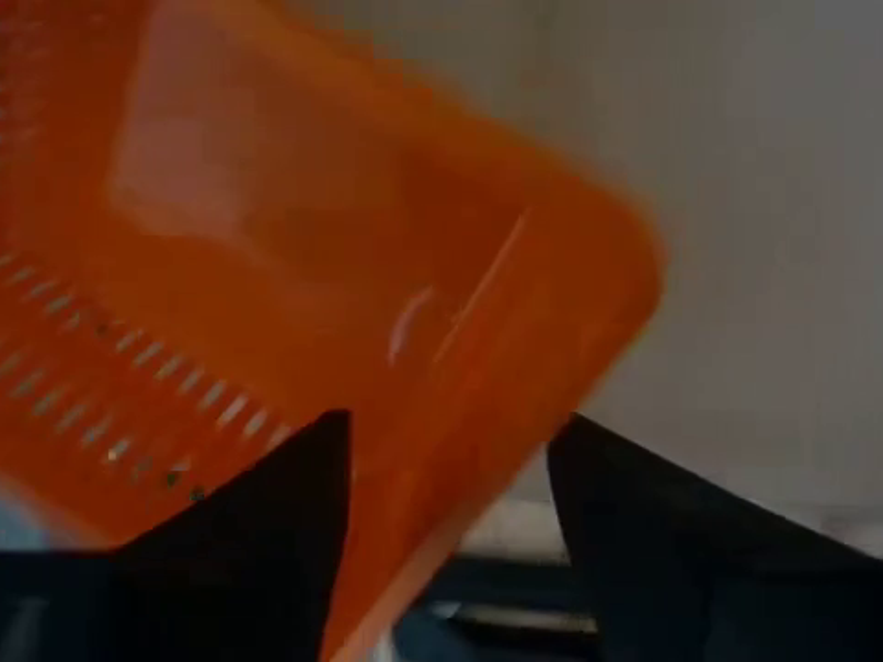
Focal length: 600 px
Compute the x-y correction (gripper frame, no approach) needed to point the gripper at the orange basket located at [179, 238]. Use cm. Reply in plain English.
About 9.6 centimetres left and 1.4 centimetres up.
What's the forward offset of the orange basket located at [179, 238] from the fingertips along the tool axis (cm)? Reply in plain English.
Approx. 12.7 centimetres.
